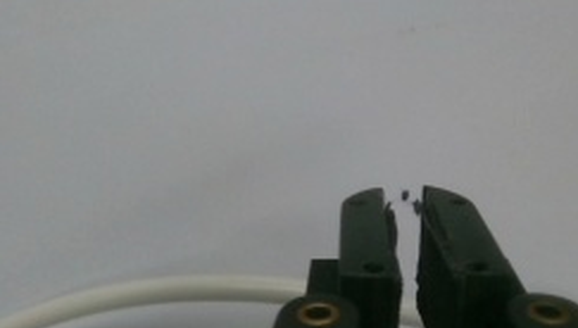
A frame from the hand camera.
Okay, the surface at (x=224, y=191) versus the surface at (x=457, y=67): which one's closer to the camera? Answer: the surface at (x=224, y=191)
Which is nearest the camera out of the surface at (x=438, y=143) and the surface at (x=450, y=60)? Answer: the surface at (x=438, y=143)
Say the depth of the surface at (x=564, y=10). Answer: 11.2 inches
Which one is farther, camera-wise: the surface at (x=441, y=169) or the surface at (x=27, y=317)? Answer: the surface at (x=441, y=169)
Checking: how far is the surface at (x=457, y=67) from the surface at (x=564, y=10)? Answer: 3.6 inches
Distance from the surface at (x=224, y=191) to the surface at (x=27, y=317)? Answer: 3.1 inches
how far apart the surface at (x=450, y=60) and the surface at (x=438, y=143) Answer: 2.3 inches
